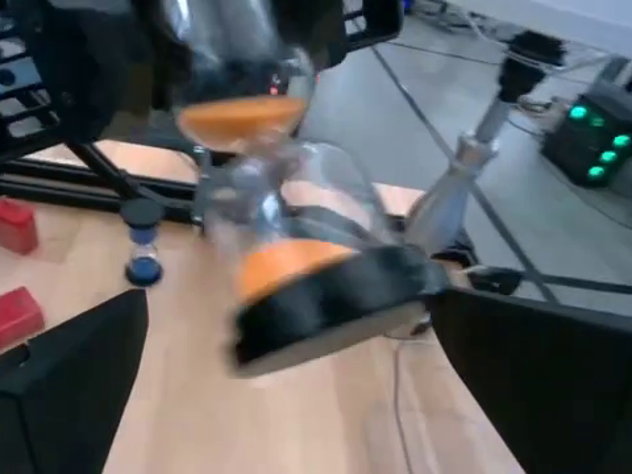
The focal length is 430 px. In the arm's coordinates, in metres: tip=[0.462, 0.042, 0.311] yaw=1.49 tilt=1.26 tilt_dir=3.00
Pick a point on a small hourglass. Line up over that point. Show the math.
Small hourglass: at (141, 211)
Where the gripper would land: (296, 309)
Gap right in the picture ≈ -0.100 m
Gap up in the picture ≈ 0.314 m
Picture right, in the arm's axes = (cos(yaw), sin(yaw)) = (cos(1.49), sin(1.49)) = (0.081, 0.997)
Picture up, in the arm's axes = (-sin(yaw), cos(yaw)) = (-0.997, 0.081)
Move = gap right × picture right + gap up × picture up = -0.100 × (0.081, 0.997) + 0.314 × (-0.997, 0.081) = (-0.321, -0.074) m
New position = tip + move = (0.462, 0.042) + (-0.321, -0.074) = (0.141, -0.032) m
Distance to move = √((-0.321)² + (-0.074)²) = 0.329 m
Already lined up (within 0.02 m)? 0.329 ≥ 0.02, so no
